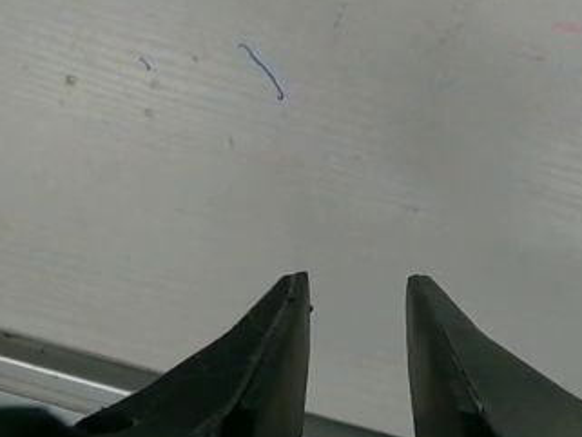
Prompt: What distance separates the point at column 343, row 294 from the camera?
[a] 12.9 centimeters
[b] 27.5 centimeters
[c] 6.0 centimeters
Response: b

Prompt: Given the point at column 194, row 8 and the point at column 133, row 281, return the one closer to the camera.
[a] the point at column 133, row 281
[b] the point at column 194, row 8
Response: b

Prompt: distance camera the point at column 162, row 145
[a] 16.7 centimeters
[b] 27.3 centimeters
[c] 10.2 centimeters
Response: b

